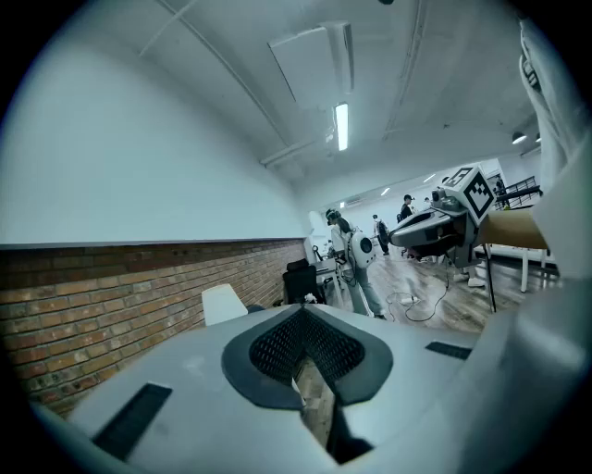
Prompt: How much distance lies between the spot at pixel x=337, y=194 and the shade at x=223, y=303, point to point, in metres?
Response: 3.54

Prompt: Distance between the spot at pixel x=240, y=292 and the spot at pixel x=383, y=263 please
Measure in metres.
Response: 4.05

Prompt: Please report the distance between the lens and the shade at x=223, y=303. Measure in metres.
Response: 0.56

Prompt: Give the depth of the spot at pixel x=196, y=143 relative to the camera. Measure in metres.
Response: 0.92

Prompt: depth of the spot at pixel x=337, y=194
Measure in metres.
Response: 3.51

Prompt: From the camera's point of view, is the spot at pixel x=175, y=284 or the spot at pixel x=383, y=263 farther away?
Response: spot at pixel x=383, y=263

Prompt: Less than 9 m from the camera: is that where the spot at pixel x=308, y=243 is?
Response: yes

